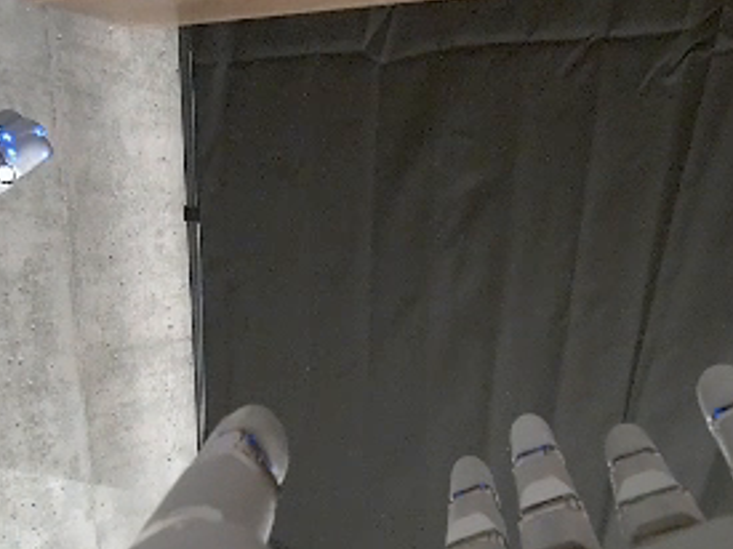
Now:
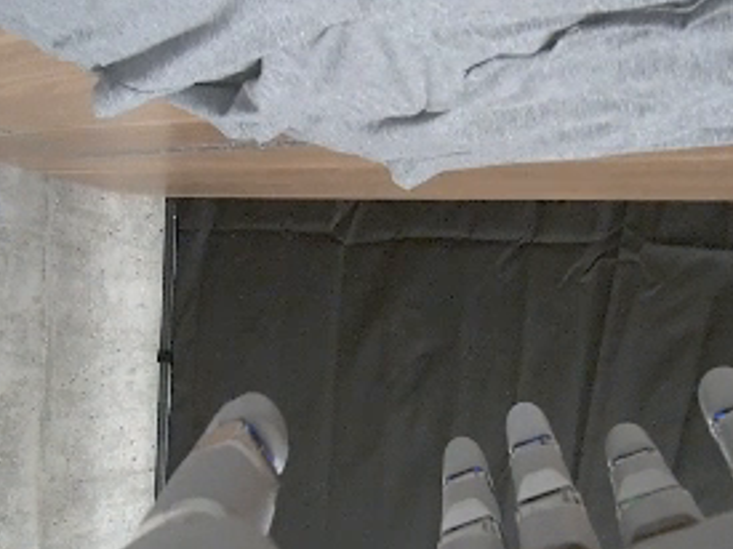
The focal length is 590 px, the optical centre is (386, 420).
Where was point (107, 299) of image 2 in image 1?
[126, 153]
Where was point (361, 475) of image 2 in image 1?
[403, 333]
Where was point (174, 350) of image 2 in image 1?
[201, 207]
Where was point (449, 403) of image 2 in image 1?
[501, 245]
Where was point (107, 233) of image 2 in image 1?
[119, 74]
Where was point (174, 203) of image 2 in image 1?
[188, 33]
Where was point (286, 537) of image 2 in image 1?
[327, 401]
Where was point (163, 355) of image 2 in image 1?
[190, 214]
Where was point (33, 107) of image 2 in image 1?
out of view
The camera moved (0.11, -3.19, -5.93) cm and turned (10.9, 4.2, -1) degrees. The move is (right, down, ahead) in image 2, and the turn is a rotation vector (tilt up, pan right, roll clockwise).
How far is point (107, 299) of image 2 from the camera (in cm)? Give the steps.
Match in image 1: (126, 153)
Lens distortion: small, but non-square pixels can throw off triangulation
Depth by eye ≈ 118.1 cm
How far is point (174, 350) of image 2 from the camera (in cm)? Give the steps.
Match in image 1: (201, 207)
Lens distortion: small, but non-square pixels can throw off triangulation
Depth by eye ≈ 116.9 cm
